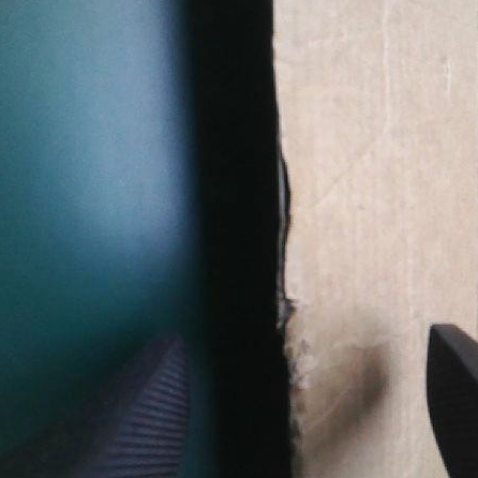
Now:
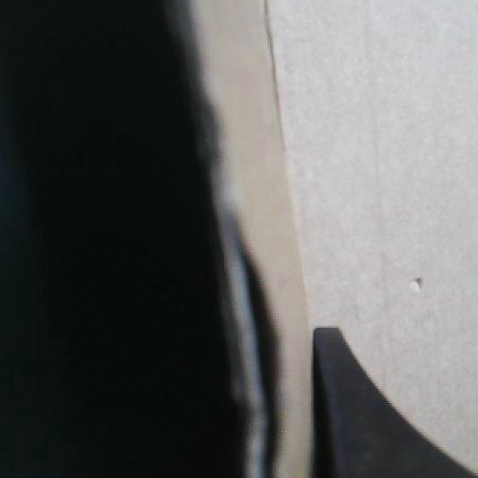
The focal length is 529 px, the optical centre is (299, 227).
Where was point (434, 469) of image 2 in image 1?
on the gripper
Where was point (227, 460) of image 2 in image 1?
on the gripper
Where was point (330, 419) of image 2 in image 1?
on the gripper
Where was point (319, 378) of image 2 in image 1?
on the gripper
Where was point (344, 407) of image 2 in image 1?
on the gripper
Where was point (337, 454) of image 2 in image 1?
on the gripper
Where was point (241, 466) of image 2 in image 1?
on the gripper
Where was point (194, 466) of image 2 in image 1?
on the gripper
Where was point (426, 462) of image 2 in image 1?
on the gripper
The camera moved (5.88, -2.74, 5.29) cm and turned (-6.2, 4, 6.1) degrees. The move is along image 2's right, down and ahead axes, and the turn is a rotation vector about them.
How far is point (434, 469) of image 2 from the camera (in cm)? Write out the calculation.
In image 1: it moves with the camera, so can't triangulate
Depth ≈ 6.5 cm
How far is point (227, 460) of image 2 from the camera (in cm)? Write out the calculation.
In image 1: it moves with the camera, so can't triangulate
Depth ≈ 7.0 cm
